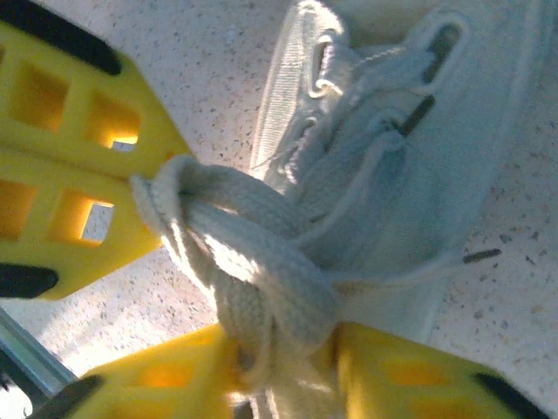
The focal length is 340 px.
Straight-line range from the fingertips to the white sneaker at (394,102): 0.072m.
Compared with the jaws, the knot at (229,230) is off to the left.
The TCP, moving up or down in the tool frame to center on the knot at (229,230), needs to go 0.039m up.
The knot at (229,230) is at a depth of 0.067m.
